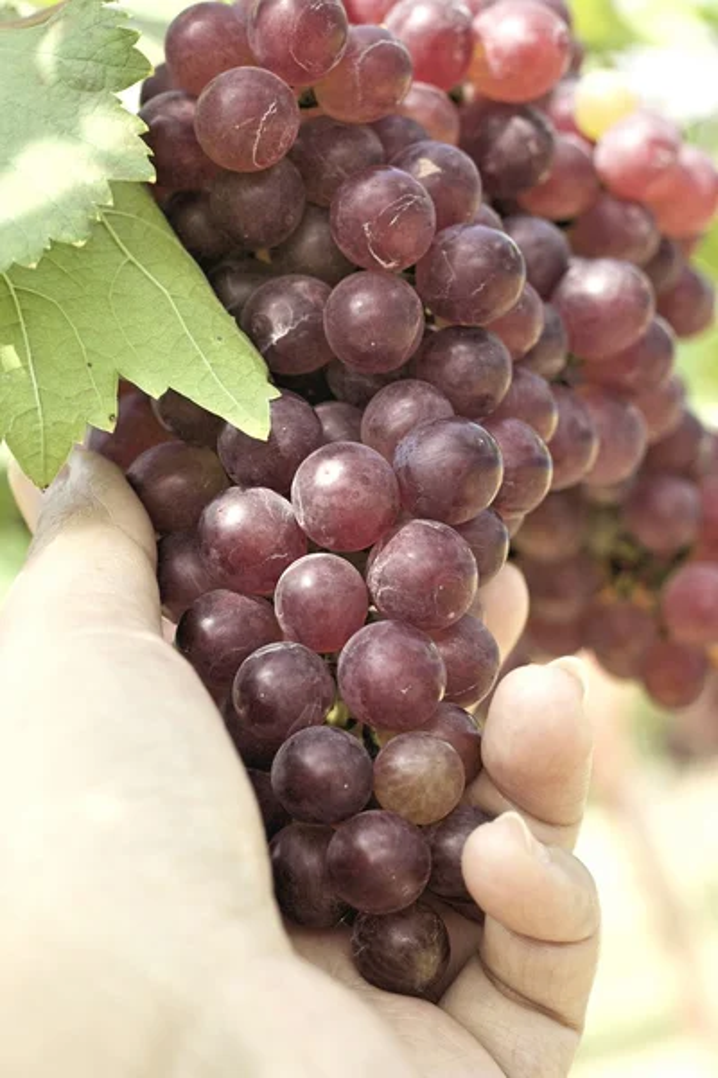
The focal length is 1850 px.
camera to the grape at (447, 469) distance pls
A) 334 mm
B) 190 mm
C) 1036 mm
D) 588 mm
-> A)
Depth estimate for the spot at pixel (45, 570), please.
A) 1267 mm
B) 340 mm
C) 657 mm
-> B)
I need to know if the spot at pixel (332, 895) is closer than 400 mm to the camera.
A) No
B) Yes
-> B)
